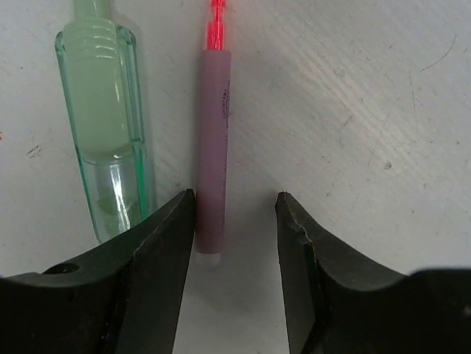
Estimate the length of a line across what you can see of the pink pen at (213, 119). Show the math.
Actual size: about 1.0 cm
Edges: (199, 119), (226, 120)
Size in the image = sqrt((226 - 199)^2 + (120 - 119)^2) = 27 px
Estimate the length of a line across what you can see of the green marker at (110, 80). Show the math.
Actual size: about 2.5 cm
Edges: (64, 89), (137, 75)
Size in the image = sqrt((137 - 64)^2 + (89 - 75)^2) = 74 px
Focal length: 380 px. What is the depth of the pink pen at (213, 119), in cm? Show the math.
Distance from the camera = focal length * actual size / size in the image = 380 * 1.0 / 27 = 14.1 cm
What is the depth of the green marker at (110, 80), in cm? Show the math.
Distance from the camera = focal length * actual size / size in the image = 380 * 2.5 / 74 = 12.8 cm
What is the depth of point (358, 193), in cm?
14.9
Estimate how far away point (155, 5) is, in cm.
13.6
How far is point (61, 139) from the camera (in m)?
0.146
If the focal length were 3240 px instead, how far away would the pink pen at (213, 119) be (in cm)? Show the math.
Distance from the camera = focal length * actual size / size in the image = 3240 * 1.0 / 27 = 120.0 cm
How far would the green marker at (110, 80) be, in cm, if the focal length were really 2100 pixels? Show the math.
Distance from the camera = focal length * actual size / size in the image = 2100 * 2.5 / 74 = 70.9 cm
